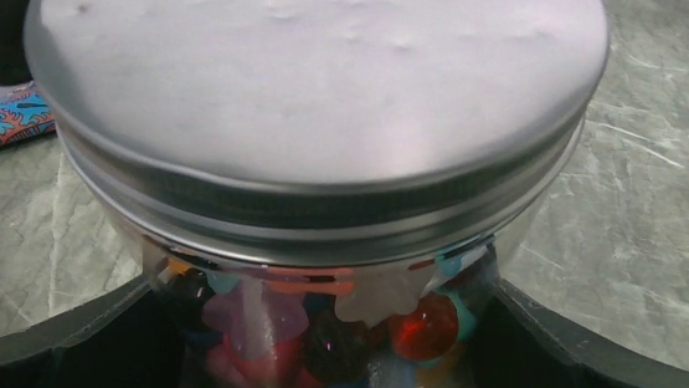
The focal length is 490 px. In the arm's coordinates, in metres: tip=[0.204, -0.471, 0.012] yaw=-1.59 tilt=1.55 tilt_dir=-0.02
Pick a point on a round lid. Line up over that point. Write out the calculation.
Round lid: pixel (288, 88)
Spot straight below the gripper: (335, 273)
Gap right in the picture ≈ -0.004 m
Gap up in the picture ≈ -0.031 m (measured in the arm's xy plane; from this camera angle, the point appears above the landing spot)
Picture right, in the arm's axes = (cos(yaw), sin(yaw)) = (cos(-1.59), sin(-1.59)) = (-0.019, -1.000)
Picture up, in the arm's axes = (-sin(yaw), cos(yaw)) = (1.000, -0.019)
Move = gap right × picture right + gap up × picture up = -0.004 × (-0.019, -1.000) + (-0.031) × (1.000, -0.019) = (-0.031, 0.005) m
New position = tip + move = (0.204, -0.471) + (-0.031, 0.005) = (0.173, -0.466) m
Length of the move = √((-0.031)² + 0.005²) = 0.031 m
Lined up to begin with (within 0.02 m)? 0.031 ≥ 0.02, so no
